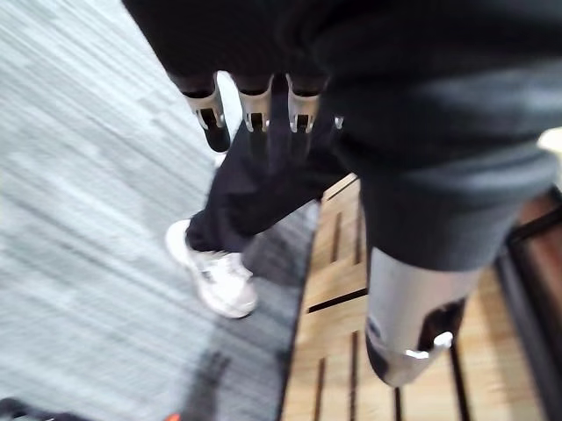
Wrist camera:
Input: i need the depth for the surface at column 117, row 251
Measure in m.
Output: 0.655 meters
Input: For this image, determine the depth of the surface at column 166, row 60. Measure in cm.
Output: 7.6 centimeters
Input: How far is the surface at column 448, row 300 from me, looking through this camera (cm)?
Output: 10.0 centimeters
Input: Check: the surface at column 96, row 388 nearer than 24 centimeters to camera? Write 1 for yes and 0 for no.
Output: 0
